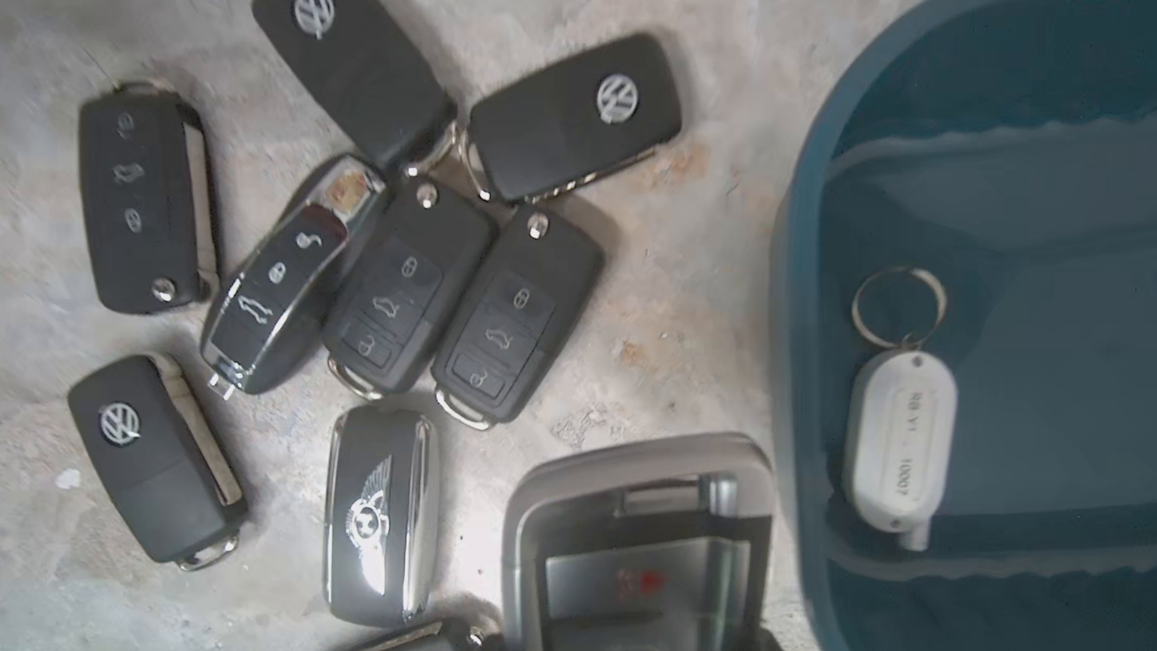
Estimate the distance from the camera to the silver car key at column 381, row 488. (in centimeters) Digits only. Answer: 17
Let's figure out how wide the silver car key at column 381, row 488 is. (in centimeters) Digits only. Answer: 4
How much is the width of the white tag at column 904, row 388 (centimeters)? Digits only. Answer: 3
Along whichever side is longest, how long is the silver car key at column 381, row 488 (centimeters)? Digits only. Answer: 7
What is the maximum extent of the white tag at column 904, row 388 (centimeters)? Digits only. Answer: 6
